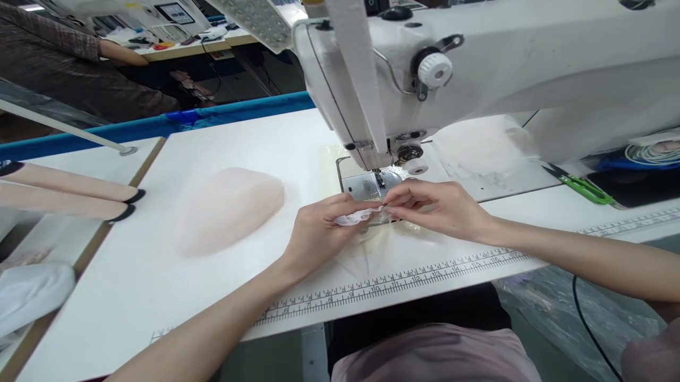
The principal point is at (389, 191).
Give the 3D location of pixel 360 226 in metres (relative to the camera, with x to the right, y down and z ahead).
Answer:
(-0.033, 0.052, 0.190)

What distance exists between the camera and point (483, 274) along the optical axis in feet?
0.666

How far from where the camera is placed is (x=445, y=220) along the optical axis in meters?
0.169

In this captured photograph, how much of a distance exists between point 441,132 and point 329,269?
354mm

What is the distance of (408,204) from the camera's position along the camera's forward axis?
0.211 m

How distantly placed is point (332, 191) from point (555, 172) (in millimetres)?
370

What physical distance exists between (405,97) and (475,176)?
21.9 cm

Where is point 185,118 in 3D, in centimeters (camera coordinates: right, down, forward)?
(-56.2, -26.5, 46.5)

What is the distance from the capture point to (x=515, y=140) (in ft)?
0.988

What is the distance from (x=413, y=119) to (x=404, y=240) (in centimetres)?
19.0

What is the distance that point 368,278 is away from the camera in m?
0.210

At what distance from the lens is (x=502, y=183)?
0.884 ft

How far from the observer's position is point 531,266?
205 mm

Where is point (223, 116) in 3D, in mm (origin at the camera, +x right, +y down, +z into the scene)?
(-493, -294, 502)

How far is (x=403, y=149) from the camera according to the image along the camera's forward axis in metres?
0.157

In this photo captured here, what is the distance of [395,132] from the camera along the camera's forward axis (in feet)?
0.447

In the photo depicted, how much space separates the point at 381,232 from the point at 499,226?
0.142m
